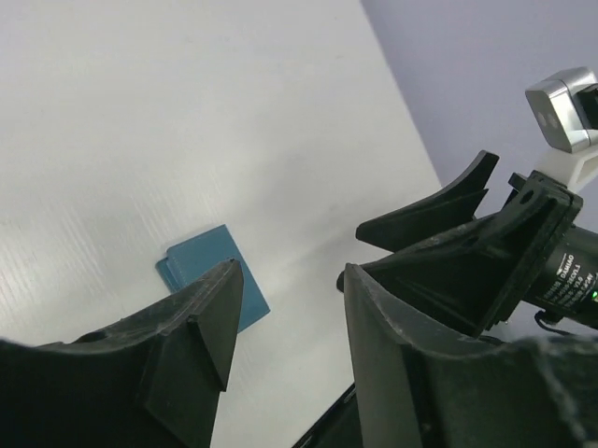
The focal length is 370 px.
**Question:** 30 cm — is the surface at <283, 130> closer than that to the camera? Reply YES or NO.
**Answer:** NO

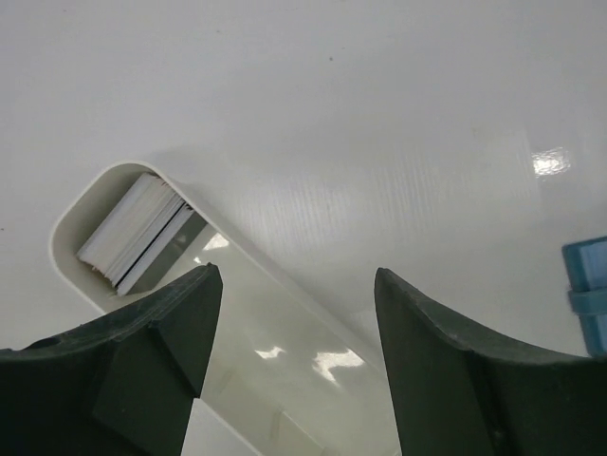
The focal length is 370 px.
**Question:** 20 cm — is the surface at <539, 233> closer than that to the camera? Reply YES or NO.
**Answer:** NO

